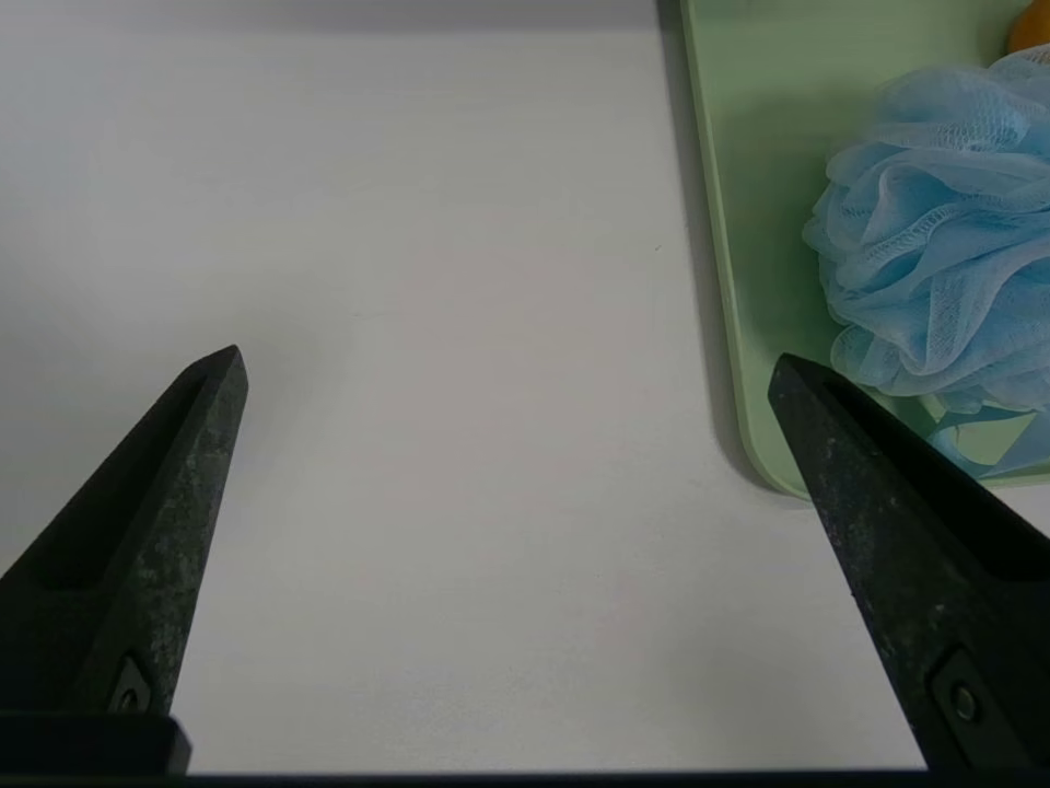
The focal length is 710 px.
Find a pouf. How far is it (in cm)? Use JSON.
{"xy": [979, 263], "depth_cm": 23.5}
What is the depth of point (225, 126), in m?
0.30
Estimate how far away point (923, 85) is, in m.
0.25
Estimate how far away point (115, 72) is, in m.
0.29
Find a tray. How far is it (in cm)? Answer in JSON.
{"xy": [727, 275], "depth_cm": 30.4}
